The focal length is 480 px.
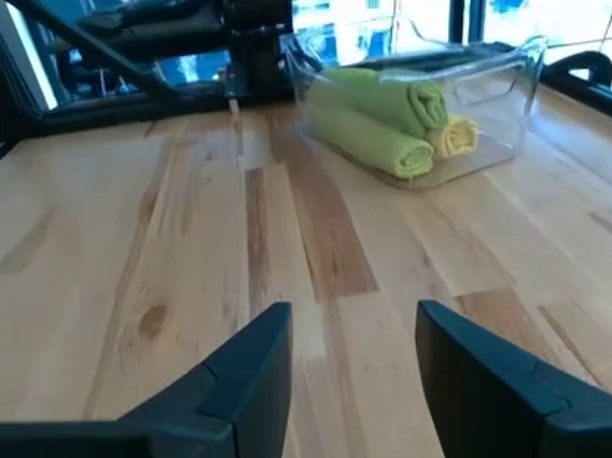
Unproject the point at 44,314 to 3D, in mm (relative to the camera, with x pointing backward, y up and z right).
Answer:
(-338, -61, -185)

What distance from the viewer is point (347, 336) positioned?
0.29 m

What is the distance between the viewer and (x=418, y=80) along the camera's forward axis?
1.286 feet

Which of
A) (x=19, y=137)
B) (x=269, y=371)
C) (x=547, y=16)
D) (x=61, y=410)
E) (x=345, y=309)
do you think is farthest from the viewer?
(x=547, y=16)

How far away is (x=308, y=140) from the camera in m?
0.56

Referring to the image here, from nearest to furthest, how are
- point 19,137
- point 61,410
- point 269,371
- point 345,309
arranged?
point 269,371 < point 61,410 < point 345,309 < point 19,137

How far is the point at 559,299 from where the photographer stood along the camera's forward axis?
291 millimetres

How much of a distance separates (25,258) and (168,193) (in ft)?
0.46

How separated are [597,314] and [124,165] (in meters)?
0.49

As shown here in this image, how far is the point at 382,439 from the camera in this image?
225 millimetres

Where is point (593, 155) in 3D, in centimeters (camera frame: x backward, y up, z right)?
(-45.2, 7.0, 27.4)

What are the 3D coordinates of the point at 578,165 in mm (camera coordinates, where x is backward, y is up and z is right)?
(-438, 59, 252)

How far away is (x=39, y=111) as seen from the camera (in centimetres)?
69.5

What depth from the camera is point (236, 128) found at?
24.58 inches

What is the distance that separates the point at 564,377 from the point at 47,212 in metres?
0.51

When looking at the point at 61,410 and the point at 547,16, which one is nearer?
the point at 61,410

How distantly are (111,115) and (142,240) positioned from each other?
0.36 m

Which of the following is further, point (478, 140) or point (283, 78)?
point (283, 78)

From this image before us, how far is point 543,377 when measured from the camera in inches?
2.65

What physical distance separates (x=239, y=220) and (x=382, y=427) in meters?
0.24

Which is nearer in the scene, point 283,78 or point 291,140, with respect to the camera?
point 291,140

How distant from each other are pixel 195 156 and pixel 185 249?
20.0 cm

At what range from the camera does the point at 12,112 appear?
2.181ft
